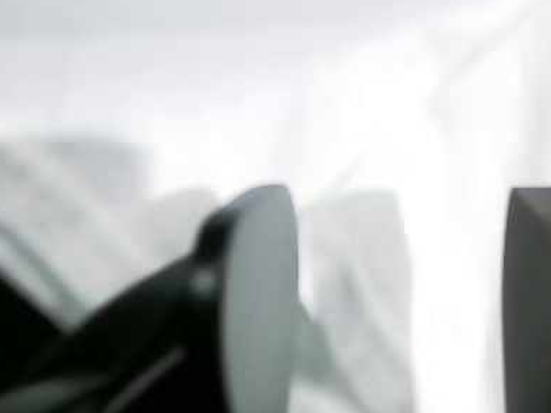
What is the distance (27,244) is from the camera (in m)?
0.184

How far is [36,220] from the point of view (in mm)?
184

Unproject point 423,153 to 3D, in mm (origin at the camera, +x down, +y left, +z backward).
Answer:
(-12, -34, -174)

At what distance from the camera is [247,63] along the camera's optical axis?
18.1 cm

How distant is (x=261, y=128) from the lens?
0.180m

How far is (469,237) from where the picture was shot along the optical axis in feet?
0.556

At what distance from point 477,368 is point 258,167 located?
0.219ft

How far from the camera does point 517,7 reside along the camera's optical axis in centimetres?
17.4

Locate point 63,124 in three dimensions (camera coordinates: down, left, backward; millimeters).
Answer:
(-17, 45, -185)

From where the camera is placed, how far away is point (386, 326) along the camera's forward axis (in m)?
0.169

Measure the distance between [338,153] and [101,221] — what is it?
0.054 meters

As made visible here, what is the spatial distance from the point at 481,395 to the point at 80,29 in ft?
0.394

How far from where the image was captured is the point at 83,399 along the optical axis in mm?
78

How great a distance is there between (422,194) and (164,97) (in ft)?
0.200

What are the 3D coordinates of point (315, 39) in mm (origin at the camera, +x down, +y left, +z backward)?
(-37, -10, -180)

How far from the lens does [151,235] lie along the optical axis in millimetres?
180
